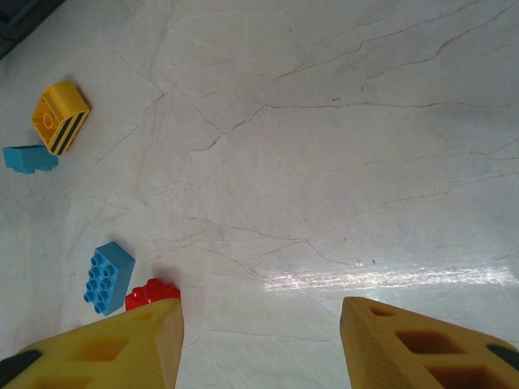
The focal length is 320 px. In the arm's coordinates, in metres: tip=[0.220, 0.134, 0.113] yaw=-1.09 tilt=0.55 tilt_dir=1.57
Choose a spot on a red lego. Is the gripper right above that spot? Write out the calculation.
Red lego: pixel (156, 291)
Where the gripper would land: (347, 222)
Gap right in the picture ≈ -0.148 m
Gap up in the picture ≈ -0.075 m
Picture right, in the arm's axes = (cos(yaw), sin(yaw)) = (cos(-1.09), sin(-1.09)) = (0.462, -0.887)
Picture up, in the arm's axes = (-sin(yaw), cos(yaw)) = (0.887, 0.462)
Move = gap right × picture right + gap up × picture up = -0.148 × (0.462, -0.887) + (-0.075) × (0.887, 0.462) = (-0.135, 0.097) m
Goal = tip + move = (0.220, 0.134) + (-0.135, 0.097) = (0.085, 0.231) m
Length of the move = √((-0.135)² + 0.097²) = 0.166 m
Lined up (within 0.02 m)? 0.166 ≥ 0.02, so no
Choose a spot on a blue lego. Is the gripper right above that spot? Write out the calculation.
Blue lego: pixel (110, 271)
Where the gripper would land: (347, 222)
Gap right in the picture ≈ -0.193 m
Gap up in the picture ≈ -0.066 m
Picture right, in the arm's axes = (cos(yaw), sin(yaw)) = (cos(-1.09), sin(-1.09)) = (0.462, -0.887)
Picture up, in the arm's axes = (-sin(yaw), cos(yaw)) = (0.887, 0.462)
Move = gap right × picture right + gap up × picture up = -0.193 × (0.462, -0.887) + (-0.066) × (0.887, 0.462) = (-0.148, 0.141) m
Goal = tip + move = (0.220, 0.134) + (-0.148, 0.141) = (0.072, 0.275) m
Length of the move = √((-0.148)² + 0.141²) = 0.204 m
Lined up (within 0.02 m)? 0.204 ≥ 0.02, so no
